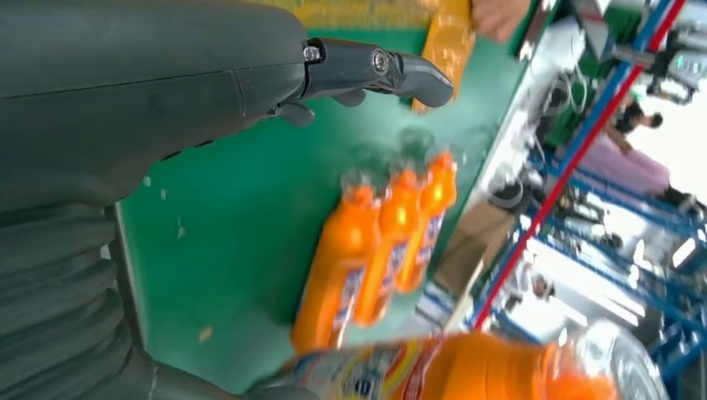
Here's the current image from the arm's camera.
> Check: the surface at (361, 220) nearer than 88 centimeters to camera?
Yep
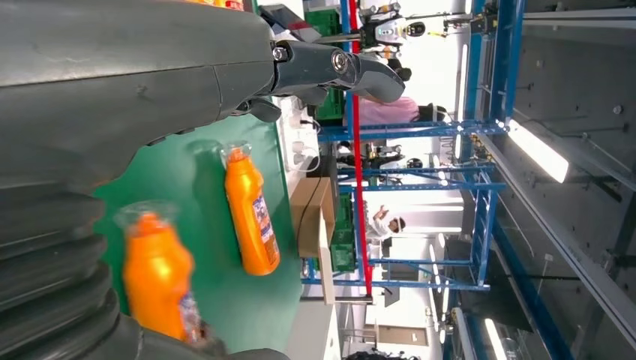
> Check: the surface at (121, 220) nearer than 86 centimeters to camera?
Yep
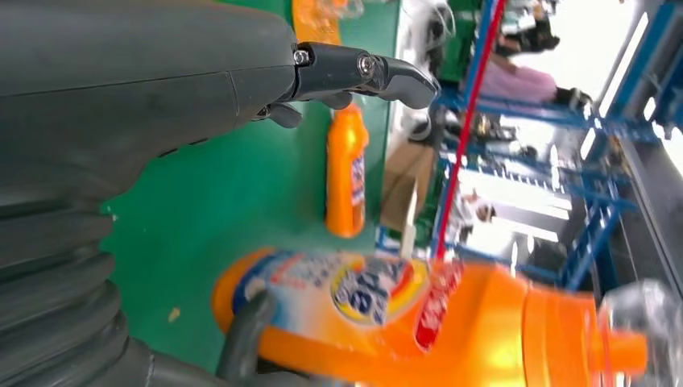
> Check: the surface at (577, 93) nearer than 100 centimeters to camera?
Nope
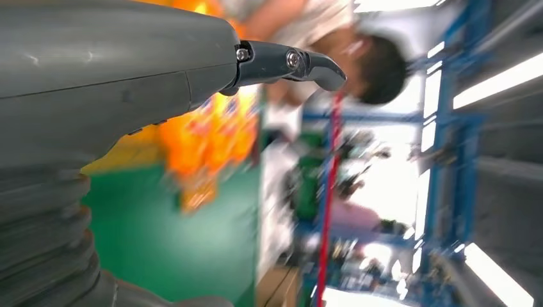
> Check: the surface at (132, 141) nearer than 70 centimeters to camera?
Yep
